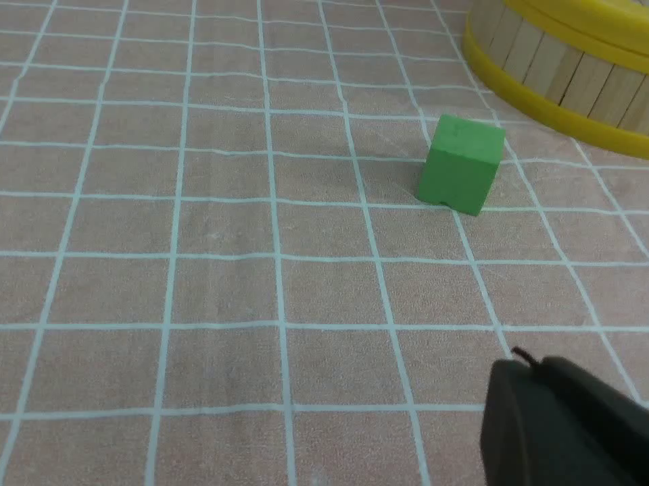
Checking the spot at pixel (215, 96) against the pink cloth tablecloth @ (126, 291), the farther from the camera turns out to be the spot at pixel (215, 96).
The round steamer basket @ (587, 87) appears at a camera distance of 370 mm.
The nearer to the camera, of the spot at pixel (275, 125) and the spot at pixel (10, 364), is the spot at pixel (10, 364).
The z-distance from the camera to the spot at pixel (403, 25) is 480 mm.
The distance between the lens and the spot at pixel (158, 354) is 233 mm.
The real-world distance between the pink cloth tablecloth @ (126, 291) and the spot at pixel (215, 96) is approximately 160 mm.
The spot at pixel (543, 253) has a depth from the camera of 313 mm.
